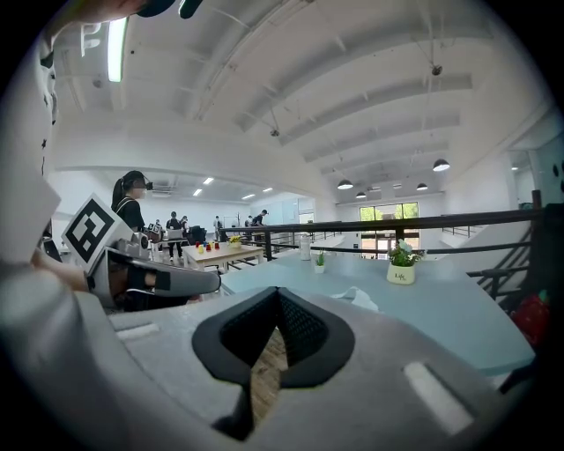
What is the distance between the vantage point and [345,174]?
555.8 centimetres

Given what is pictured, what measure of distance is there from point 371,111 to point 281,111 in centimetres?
233.4

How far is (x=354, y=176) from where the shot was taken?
5474 millimetres

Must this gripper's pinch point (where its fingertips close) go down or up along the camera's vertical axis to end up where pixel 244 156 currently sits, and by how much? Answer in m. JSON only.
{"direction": "up", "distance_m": 1.815}

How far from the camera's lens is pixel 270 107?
231.3 cm

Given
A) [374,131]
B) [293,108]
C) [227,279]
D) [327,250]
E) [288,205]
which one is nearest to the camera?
[227,279]

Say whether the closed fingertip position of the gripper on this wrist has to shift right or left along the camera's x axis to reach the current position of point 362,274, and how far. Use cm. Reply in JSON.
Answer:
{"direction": "right", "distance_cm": 43.3}

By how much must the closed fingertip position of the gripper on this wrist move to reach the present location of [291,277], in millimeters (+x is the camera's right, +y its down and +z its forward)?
(67, 230, 565)

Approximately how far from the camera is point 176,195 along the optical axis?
196.06 inches

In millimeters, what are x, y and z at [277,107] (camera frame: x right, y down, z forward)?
(-59, -2701, 2523)

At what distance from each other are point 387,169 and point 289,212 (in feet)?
15.118

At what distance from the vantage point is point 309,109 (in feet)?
8.764

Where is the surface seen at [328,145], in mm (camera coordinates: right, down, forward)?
(1705, -2725, 4160)

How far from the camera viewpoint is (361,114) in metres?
2.606

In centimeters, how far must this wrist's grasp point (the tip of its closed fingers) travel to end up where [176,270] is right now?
10.3

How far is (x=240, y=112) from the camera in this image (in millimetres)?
2534

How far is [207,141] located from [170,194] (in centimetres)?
392.1

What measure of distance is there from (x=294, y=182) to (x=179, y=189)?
16.471 ft

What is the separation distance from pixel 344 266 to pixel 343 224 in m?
0.416

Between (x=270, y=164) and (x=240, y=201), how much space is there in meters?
2.876

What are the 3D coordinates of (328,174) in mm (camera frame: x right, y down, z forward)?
(2239, -2235, 5765)

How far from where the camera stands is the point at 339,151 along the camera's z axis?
407.2 centimetres

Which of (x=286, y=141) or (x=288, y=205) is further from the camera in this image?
(x=288, y=205)

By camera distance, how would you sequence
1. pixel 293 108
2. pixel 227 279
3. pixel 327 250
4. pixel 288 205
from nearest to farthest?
pixel 227 279, pixel 327 250, pixel 293 108, pixel 288 205

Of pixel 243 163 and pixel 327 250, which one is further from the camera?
pixel 243 163

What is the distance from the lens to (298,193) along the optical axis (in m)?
5.043
